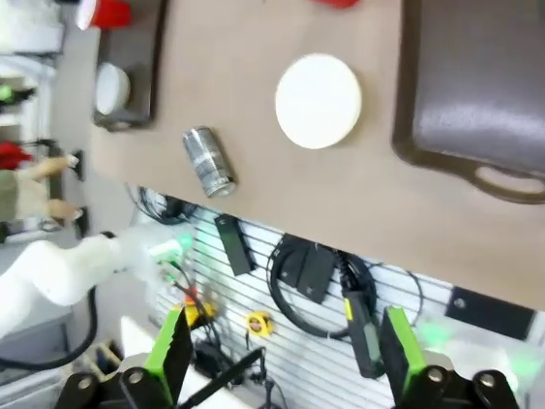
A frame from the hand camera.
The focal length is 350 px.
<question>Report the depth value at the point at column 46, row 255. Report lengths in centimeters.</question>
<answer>62.5</answer>
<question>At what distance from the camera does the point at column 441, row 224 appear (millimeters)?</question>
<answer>378</answer>
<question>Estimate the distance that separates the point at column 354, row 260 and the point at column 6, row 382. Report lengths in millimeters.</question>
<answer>4323</answer>
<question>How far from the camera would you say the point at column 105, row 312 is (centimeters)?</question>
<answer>311.5</answer>
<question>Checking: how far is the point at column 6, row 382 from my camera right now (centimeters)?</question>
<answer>279.6</answer>
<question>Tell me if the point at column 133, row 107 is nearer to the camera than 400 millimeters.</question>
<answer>no</answer>
